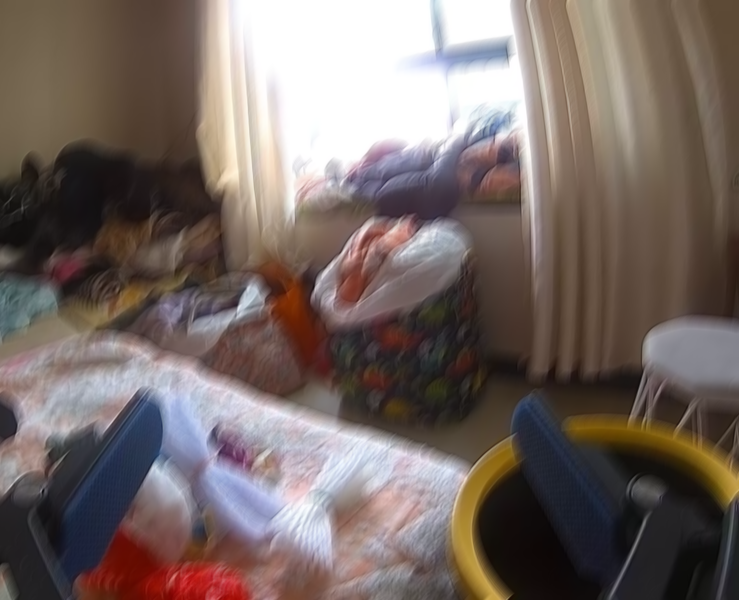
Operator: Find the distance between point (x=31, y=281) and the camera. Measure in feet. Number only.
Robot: 4.0
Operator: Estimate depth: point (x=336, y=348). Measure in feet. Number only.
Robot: 4.6
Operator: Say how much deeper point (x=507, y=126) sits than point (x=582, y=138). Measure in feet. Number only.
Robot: 1.2
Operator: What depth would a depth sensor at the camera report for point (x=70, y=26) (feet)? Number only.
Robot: 5.7
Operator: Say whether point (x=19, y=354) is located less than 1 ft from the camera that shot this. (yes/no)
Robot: no
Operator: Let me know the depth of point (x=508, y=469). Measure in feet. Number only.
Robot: 1.2
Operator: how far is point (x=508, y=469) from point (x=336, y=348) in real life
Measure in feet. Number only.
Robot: 3.5
